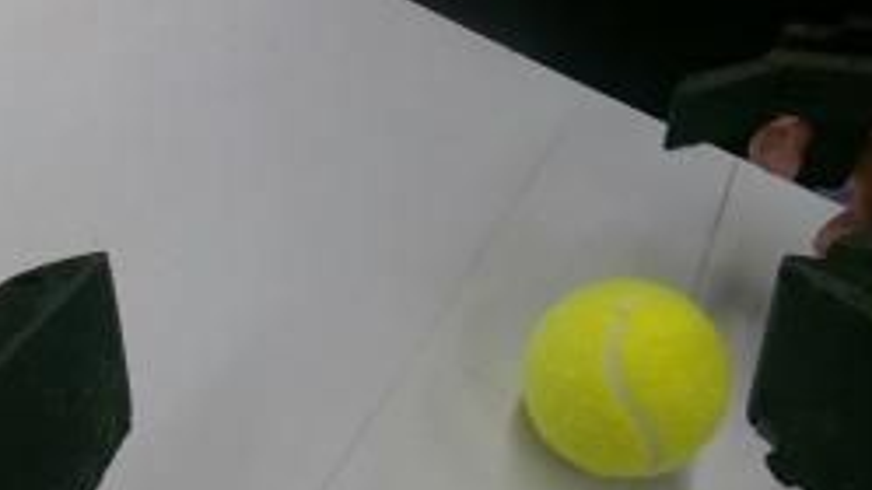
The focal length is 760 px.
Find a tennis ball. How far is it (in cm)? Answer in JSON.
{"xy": [625, 351], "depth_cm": 22.7}
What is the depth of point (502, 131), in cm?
39.8
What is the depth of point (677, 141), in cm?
27.1
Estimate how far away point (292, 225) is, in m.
0.313
